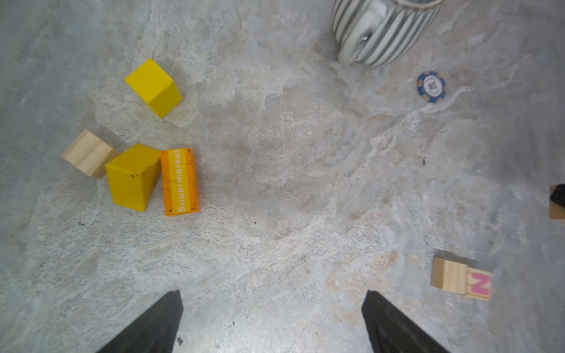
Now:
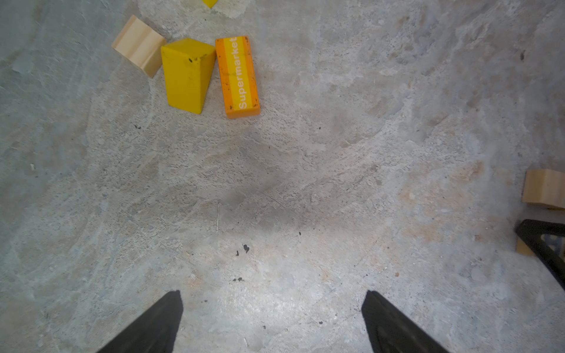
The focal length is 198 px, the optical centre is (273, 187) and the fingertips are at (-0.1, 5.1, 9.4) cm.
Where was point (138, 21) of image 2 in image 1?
[89, 135]
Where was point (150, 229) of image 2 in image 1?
[83, 325]
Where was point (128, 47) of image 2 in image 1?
[77, 157]
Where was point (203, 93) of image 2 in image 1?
[147, 195]
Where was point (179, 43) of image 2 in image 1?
[127, 152]
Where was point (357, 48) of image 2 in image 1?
[289, 153]
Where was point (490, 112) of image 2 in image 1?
[401, 208]
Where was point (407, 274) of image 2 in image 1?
out of view
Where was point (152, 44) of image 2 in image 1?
[100, 156]
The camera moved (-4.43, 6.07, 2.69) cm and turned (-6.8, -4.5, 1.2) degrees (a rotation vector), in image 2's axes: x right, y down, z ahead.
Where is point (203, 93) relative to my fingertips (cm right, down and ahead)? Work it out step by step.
Match in image 1: (147, 195)
Lens distortion: small, but non-square pixels can throw off triangulation
Depth ≈ 16.7 cm
Right of the camera ≈ -5.9 cm
Down from the camera ≈ -7.4 cm
Offset = (right, down, depth) - fingertips = (-5.9, -7.4, 16.7) - (-0.1, 5.1, 9.4) = (-5.8, -12.5, 7.3) cm
Between the fingers? no
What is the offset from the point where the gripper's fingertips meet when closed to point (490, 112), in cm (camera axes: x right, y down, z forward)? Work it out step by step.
Match in image 1: (401, 208)
Lens distortion: small, but non-square pixels can throw off triangulation
Depth ≈ 19.3 cm
Right of the camera ≈ 21.1 cm
Down from the camera ≈ -6.9 cm
Offset = (right, down, depth) - fingertips = (21.1, -6.9, 19.3) - (-0.1, 5.1, 9.4) = (21.2, -12.0, 9.9) cm
Between the fingers? no
